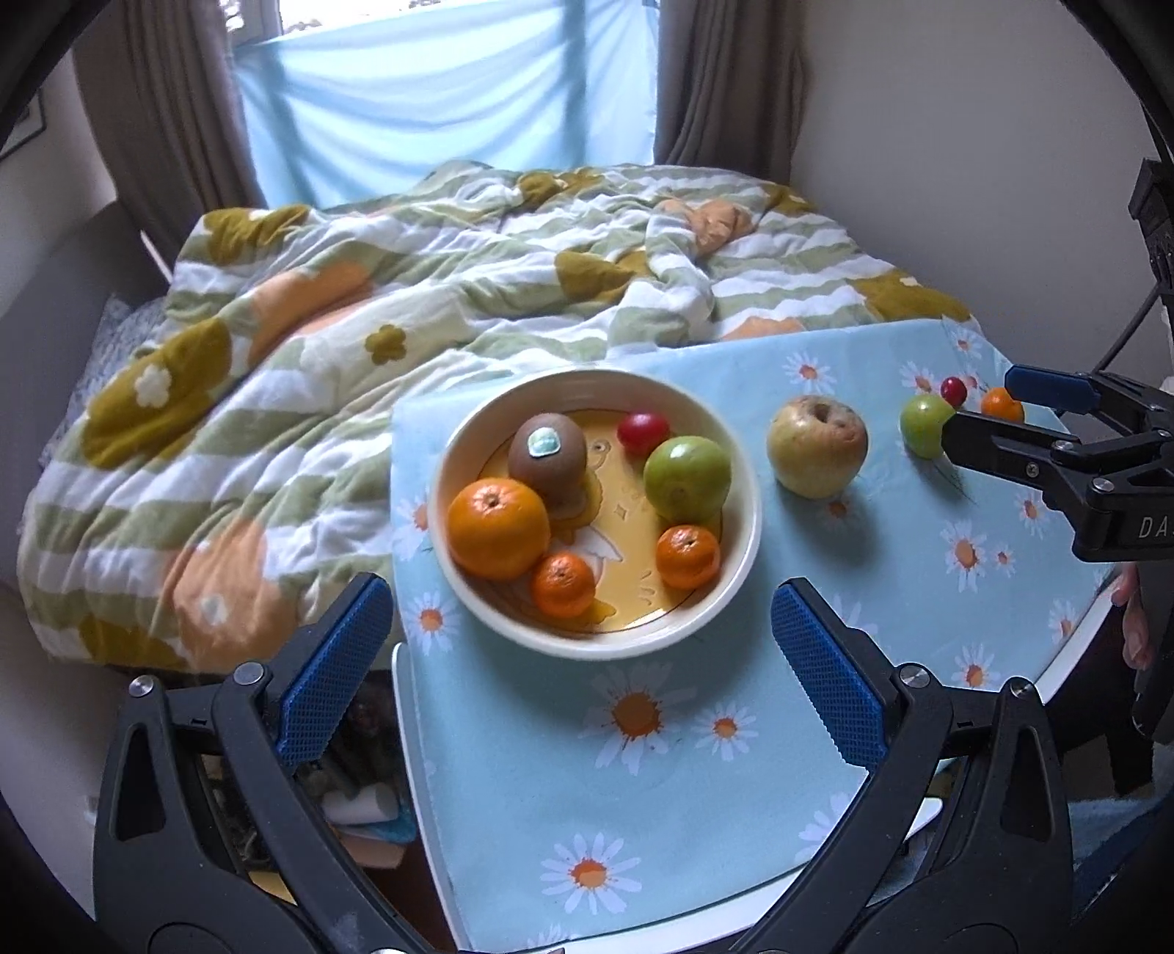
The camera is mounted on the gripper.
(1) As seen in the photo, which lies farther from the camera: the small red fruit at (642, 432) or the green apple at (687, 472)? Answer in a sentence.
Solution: Checking the small red fruit at (642, 432) against the green apple at (687, 472), the farther from the camera turns out to be the small red fruit.
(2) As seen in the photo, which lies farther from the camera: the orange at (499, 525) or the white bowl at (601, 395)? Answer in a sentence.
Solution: Checking the orange at (499, 525) against the white bowl at (601, 395), the farther from the camera turns out to be the white bowl.
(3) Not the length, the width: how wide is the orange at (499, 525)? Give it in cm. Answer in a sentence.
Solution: The estimated width of the orange at (499, 525) is 5.5 cm.
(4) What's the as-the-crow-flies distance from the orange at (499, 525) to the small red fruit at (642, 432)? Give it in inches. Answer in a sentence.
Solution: A straight line from the orange at (499, 525) to the small red fruit at (642, 432) would be 4.6 in long.
